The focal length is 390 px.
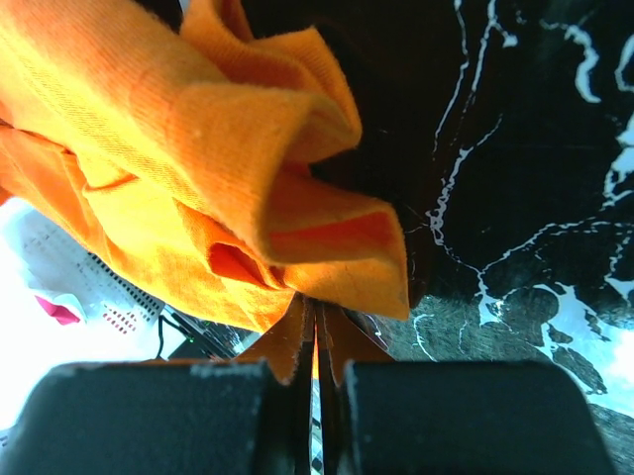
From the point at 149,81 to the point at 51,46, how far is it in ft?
0.084

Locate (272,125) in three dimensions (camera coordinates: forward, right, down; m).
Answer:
(0.064, -0.008, -0.019)

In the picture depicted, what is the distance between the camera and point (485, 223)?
0.073 m

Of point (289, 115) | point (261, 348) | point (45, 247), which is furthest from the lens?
point (45, 247)

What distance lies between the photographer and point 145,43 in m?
0.071

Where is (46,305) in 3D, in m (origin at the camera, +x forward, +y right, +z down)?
(0.657, -0.471, 0.109)

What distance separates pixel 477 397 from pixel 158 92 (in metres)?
0.069

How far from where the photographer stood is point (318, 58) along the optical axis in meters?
0.069

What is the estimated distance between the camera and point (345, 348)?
0.276 feet

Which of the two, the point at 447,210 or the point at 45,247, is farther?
the point at 45,247

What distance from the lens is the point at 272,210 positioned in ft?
0.263

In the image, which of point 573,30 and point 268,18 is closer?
point 573,30

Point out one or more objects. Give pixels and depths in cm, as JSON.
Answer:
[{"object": "cloth", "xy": [198, 129], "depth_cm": 6.8}]

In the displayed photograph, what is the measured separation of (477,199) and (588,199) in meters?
0.018

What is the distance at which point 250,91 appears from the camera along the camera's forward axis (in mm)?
67

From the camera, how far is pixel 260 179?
0.221 feet

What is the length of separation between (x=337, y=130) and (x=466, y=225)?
3.1 cm

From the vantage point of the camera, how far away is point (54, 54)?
0.077m
